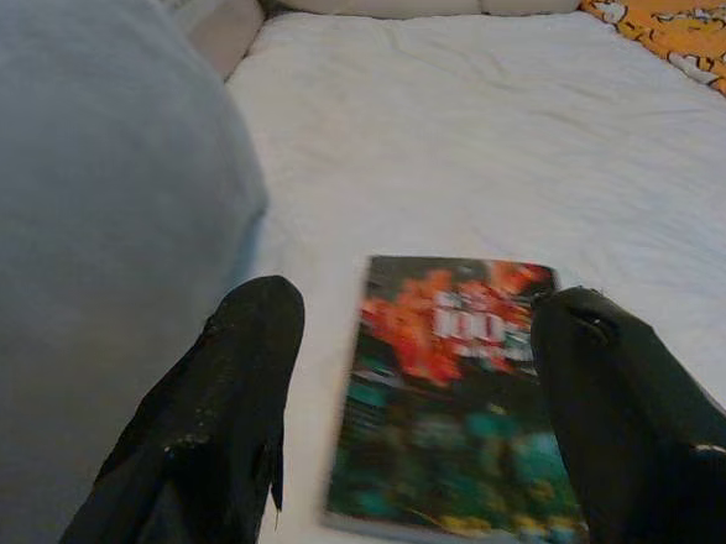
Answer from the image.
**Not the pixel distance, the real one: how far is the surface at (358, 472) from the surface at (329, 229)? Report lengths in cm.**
21.8 centimeters.

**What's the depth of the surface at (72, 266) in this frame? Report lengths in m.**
0.187 meters.

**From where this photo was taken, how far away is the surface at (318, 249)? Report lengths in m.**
0.404 meters.

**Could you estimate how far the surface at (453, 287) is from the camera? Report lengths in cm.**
36.2 centimeters.

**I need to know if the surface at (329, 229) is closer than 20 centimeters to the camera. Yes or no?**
No.

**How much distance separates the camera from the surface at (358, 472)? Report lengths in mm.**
261 millimeters.

